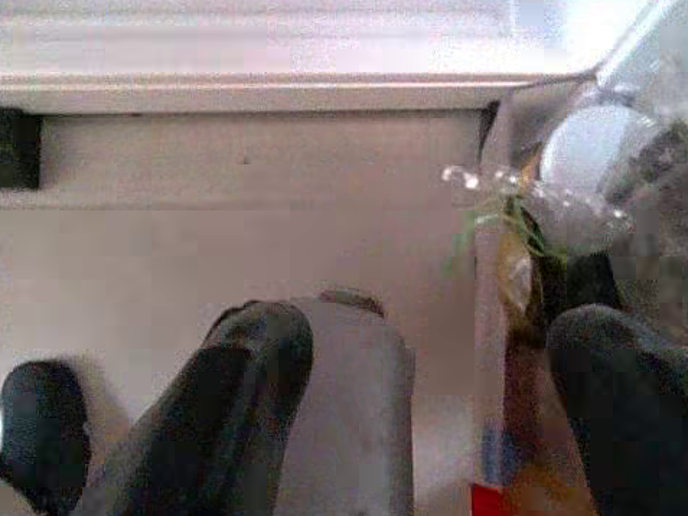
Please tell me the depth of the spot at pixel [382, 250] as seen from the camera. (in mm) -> 543 millimetres or so.
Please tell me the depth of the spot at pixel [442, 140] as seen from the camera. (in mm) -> 544 millimetres or so.
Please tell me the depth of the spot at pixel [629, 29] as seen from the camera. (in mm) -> 410 millimetres or so.
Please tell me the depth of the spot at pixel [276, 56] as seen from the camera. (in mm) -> 464 millimetres or so.
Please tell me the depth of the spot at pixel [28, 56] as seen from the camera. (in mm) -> 474 millimetres or so.
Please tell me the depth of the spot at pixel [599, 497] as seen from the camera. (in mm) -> 77 millimetres or so.
